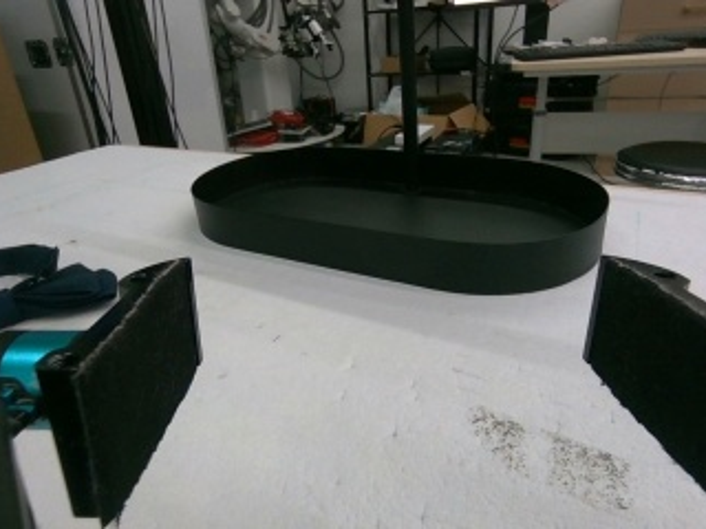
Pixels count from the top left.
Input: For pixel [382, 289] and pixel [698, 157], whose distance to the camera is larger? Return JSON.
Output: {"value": "pixel [698, 157]"}
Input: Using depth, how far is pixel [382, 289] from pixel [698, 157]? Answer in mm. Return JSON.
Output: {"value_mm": 1228}
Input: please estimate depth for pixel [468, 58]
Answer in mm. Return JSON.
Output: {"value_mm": 2713}
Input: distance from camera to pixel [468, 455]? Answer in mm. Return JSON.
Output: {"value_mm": 162}
